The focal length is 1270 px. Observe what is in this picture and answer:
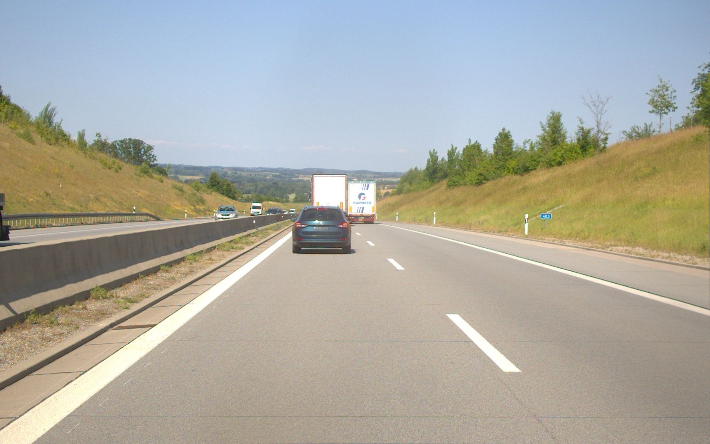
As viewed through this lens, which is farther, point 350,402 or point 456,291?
point 456,291

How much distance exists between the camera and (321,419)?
895cm

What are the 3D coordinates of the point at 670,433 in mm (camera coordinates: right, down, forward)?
(2137, 1440, 8519)

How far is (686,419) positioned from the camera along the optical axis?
355 inches

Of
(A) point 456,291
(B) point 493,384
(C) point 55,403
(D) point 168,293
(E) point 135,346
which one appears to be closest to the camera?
(C) point 55,403

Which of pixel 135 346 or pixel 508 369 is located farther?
pixel 135 346

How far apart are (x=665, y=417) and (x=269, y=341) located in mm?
5803

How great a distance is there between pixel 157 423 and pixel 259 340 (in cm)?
523

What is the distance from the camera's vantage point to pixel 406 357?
1268cm

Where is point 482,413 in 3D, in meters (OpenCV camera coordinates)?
(0.94, 1.41, 9.19)

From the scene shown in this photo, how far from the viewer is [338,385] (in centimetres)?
1053

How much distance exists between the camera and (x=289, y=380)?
1080cm

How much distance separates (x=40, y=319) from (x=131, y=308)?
2840 millimetres

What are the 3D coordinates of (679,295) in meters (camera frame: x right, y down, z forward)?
(5.54, 1.31, 21.49)

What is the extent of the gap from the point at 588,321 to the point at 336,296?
5.24 metres

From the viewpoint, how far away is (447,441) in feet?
26.9

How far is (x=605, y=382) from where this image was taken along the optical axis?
35.5ft

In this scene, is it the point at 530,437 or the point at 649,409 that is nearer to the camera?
the point at 530,437

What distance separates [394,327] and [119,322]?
11.3ft

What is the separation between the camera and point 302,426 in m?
8.70

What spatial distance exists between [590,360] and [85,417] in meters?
5.53

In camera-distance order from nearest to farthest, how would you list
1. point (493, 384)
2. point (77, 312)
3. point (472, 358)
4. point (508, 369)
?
point (493, 384) < point (508, 369) < point (472, 358) < point (77, 312)

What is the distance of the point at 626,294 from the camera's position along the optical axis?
2164 cm
